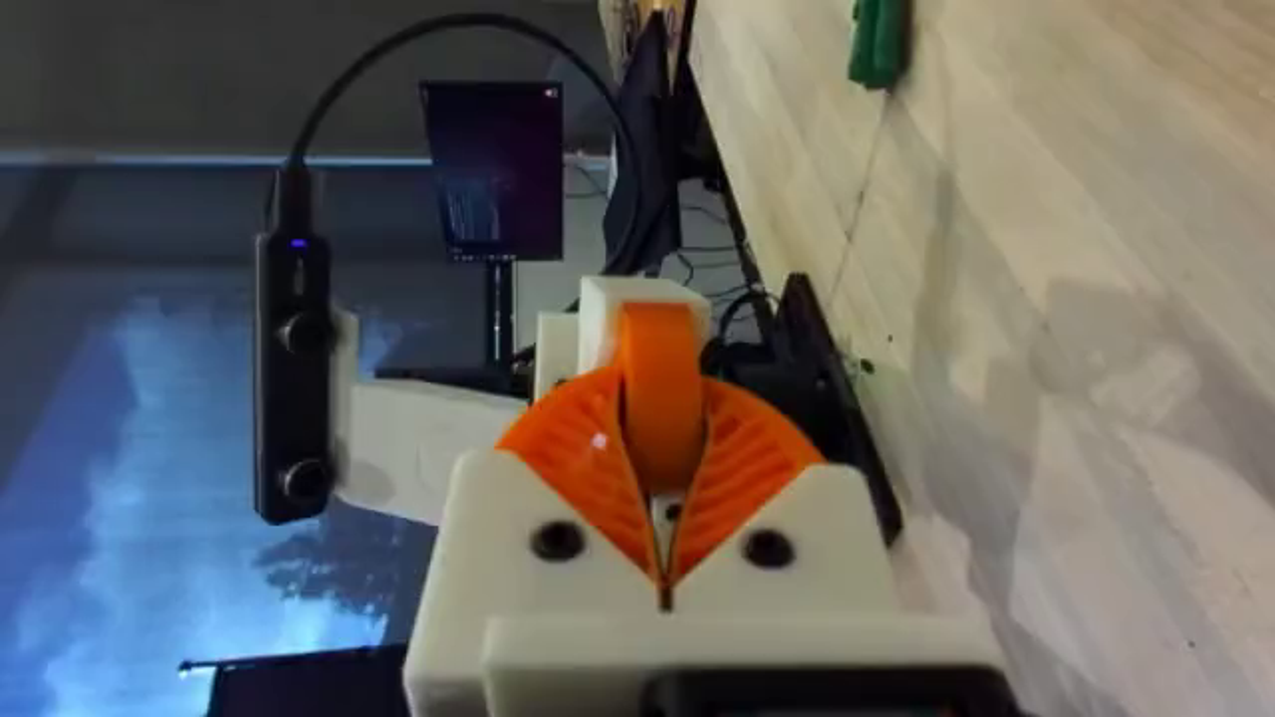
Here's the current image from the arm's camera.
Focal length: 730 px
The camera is 7.6 in above the work surface.
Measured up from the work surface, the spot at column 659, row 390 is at 6.6 in.
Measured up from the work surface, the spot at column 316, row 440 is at 11.3 in.
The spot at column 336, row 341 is 10.9 in above the work surface.
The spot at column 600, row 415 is 7.1 in above the work surface.
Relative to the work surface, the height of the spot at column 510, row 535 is 7.8 in.
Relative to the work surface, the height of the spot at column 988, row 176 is 0.0 in.
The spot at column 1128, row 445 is 0.0 in above the work surface.
